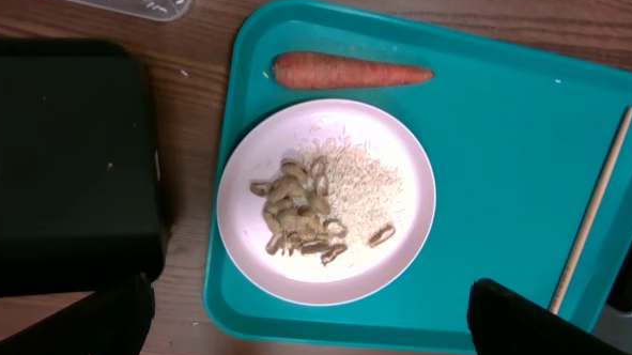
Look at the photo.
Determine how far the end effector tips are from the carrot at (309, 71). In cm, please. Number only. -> 19.2
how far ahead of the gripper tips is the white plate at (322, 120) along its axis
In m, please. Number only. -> 0.202
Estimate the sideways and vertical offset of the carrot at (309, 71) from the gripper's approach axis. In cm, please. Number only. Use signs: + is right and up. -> [-0.2, 2.4]
